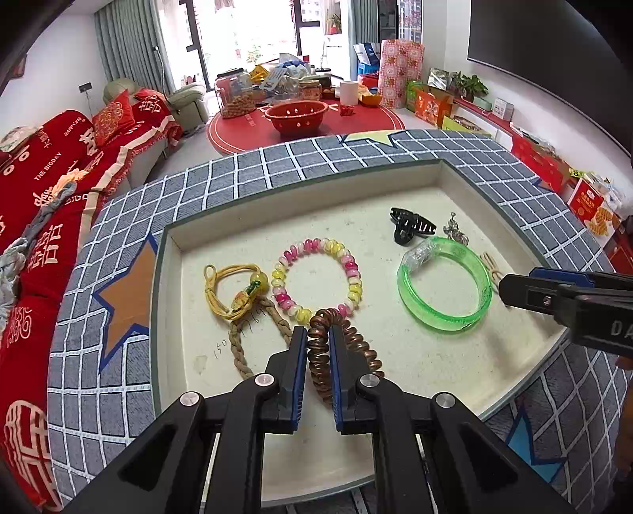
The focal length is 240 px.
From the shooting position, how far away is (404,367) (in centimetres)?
13.5

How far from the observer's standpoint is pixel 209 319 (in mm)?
164

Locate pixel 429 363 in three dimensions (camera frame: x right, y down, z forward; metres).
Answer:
(0.069, 0.059, 0.135)

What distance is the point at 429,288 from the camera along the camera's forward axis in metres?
0.167

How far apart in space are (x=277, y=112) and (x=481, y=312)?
74.4cm

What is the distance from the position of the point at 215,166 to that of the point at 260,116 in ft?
2.093

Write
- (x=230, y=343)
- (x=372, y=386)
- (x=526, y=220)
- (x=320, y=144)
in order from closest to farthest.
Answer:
(x=372, y=386) < (x=230, y=343) < (x=526, y=220) < (x=320, y=144)

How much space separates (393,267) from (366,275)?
23 mm

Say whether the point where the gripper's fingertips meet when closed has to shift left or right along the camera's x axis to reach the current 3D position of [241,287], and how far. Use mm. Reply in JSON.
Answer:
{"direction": "left", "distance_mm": 59}

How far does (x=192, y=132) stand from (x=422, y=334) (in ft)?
8.432

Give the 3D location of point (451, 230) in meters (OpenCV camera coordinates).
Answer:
(0.119, -0.036, 0.195)

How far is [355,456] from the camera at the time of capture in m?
0.107

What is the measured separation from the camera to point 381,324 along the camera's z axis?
0.504ft

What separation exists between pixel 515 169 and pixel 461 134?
0.125m

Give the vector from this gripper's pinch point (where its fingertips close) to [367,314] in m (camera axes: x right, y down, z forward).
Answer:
(0.032, -0.006, 0.028)

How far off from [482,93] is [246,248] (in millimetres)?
2439

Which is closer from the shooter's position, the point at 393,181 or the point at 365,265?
the point at 365,265

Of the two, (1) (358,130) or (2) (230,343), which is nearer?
(2) (230,343)

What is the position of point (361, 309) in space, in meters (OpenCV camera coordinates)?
(0.028, 0.026, 0.161)

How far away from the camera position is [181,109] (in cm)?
155.9

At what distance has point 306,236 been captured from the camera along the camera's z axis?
8.04 inches

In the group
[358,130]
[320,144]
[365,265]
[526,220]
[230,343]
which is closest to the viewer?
[230,343]

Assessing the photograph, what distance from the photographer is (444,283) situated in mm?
168

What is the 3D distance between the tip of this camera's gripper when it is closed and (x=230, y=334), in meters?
0.060

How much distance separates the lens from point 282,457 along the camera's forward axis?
0.108m

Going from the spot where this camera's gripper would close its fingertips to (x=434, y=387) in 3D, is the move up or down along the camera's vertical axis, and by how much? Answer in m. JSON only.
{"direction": "down", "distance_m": 0.037}

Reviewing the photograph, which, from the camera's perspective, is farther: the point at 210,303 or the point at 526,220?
the point at 526,220
